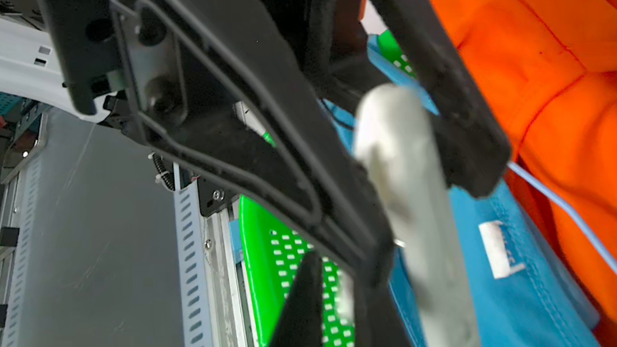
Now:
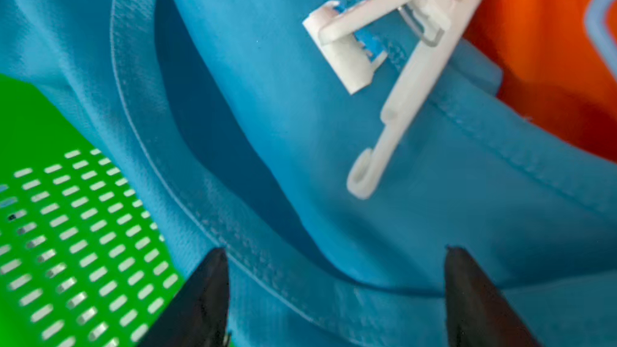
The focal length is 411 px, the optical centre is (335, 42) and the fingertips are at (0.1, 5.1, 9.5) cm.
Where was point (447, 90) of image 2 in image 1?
[560, 309]
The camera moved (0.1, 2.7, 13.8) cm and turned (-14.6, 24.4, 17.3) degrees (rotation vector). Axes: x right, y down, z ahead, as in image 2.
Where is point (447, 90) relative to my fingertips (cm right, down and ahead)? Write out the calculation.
Match in image 1: (560, 309)
Lens distortion: small, but non-square pixels can throw off triangulation
Depth ≈ 11.7 cm
Right of the camera = (x - centre x) × depth / focal length = (447 - 335) × 11.7 / 411 = 3.2 cm
Down from the camera = (y - centre y) × depth / focal length = (90 - 42) × 11.7 / 411 = 1.4 cm
Offset = (right, down, depth) - fingertips = (3.2, 1.4, 11.7) - (0.1, 5.1, 9.5) = (3.1, -3.7, 2.2) cm
Would the fingertips close on that exact spot? no
